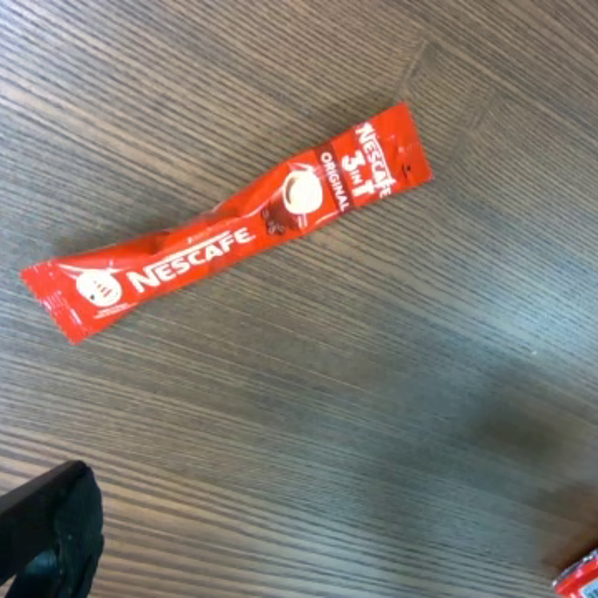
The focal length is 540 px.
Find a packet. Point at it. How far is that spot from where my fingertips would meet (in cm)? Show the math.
Where the fingertips would meet: at (364, 491), depth: about 9.5 cm
Packet: at (90, 284), depth: about 19.3 cm
Ahead = object depth - fingertip depth = 19.3 - 9.5 = 9.8 cm
Right of the fingertips: about -10.0 cm
Down from the fingertips: about -3.9 cm
Total distance = sqrt(ahead^2 + right^2 + down^2) = sqrt(9.8^2 + (-10.0)^2 + (-3.9)^2) = 14.5 cm
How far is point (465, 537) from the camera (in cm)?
31.9
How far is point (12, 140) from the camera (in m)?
0.18
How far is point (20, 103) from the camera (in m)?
0.18
